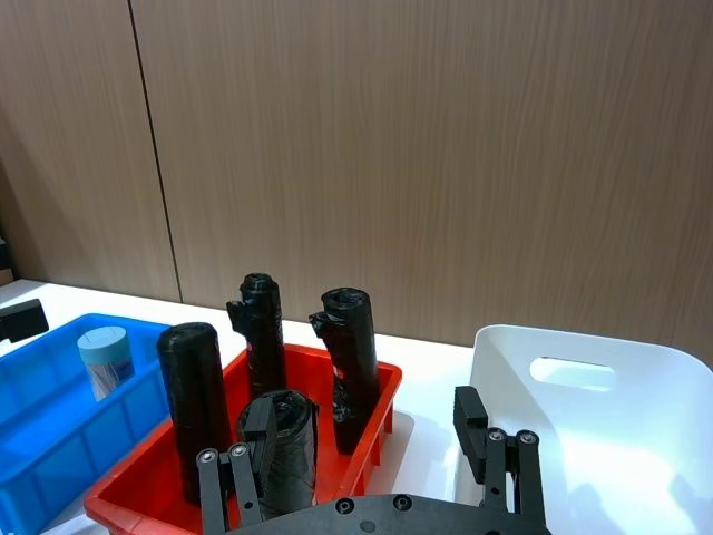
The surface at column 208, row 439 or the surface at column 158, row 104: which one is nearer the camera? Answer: The surface at column 208, row 439 is closer to the camera.
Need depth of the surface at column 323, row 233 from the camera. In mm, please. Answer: Around 633mm.
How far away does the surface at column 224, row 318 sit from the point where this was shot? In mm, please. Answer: I'd say 714mm.
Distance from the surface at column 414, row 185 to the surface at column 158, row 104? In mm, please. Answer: Straight line: 396mm.
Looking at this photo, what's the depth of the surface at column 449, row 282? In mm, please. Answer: Around 602mm.
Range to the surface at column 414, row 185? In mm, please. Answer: I'd estimate 569mm.
